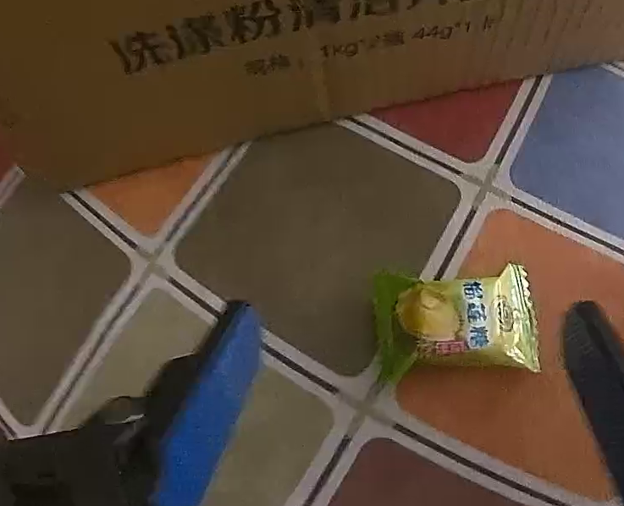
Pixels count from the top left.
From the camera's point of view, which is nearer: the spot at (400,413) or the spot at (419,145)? The spot at (400,413)
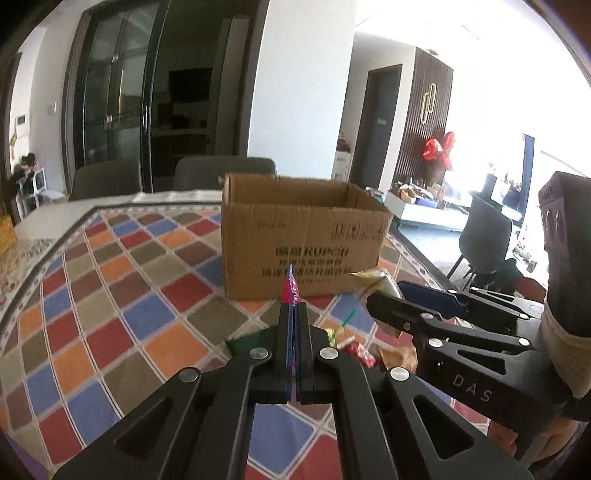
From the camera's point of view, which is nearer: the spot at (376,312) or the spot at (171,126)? The spot at (376,312)
